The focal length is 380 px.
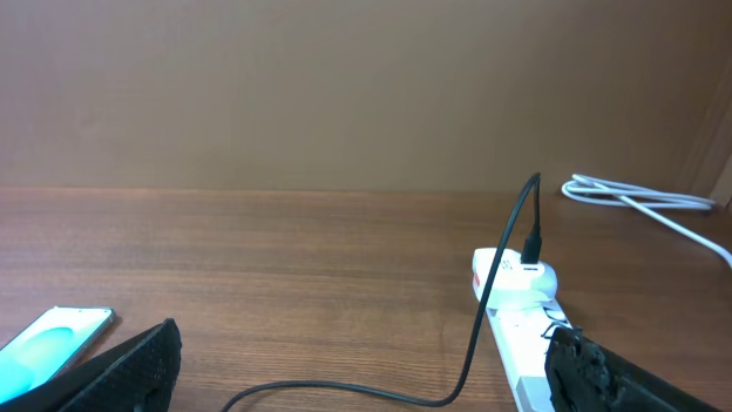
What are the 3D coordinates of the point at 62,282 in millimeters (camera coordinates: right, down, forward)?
(-336, 85, 417)

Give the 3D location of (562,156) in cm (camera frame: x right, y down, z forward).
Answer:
(31.7, -8.0, 61.2)

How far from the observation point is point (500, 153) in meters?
0.61

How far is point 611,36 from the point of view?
533mm

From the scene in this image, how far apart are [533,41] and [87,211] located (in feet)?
2.31

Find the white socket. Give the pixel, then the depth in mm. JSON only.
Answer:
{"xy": [521, 302], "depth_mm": 334}

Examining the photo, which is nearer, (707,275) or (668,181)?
(707,275)

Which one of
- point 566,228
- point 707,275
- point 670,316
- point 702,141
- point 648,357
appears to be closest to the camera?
point 648,357

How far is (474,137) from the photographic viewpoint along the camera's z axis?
0.60m

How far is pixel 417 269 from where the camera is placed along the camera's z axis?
0.44 m

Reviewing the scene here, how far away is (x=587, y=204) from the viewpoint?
1.952 ft

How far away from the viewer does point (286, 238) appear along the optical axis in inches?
19.73

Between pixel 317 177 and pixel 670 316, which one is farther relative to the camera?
pixel 317 177

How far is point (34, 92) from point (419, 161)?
61.6cm

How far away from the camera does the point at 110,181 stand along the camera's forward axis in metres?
0.65

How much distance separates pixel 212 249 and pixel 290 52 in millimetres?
300

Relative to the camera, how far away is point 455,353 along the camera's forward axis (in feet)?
1.08

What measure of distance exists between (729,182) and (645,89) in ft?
0.68
